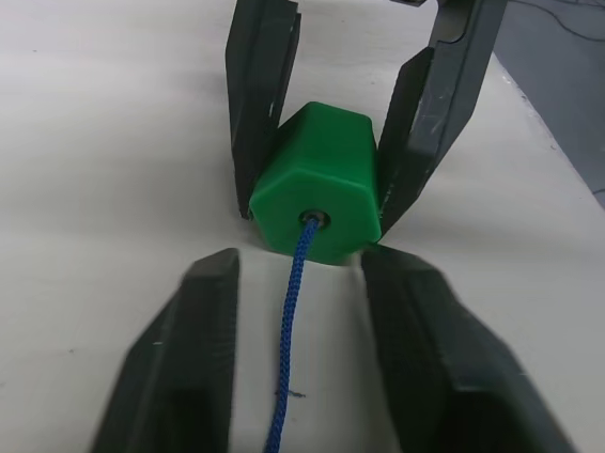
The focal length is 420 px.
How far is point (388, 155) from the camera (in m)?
0.099
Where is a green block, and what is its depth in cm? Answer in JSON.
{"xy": [321, 172], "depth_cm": 8.8}
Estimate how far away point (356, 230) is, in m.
0.096
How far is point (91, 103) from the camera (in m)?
0.149
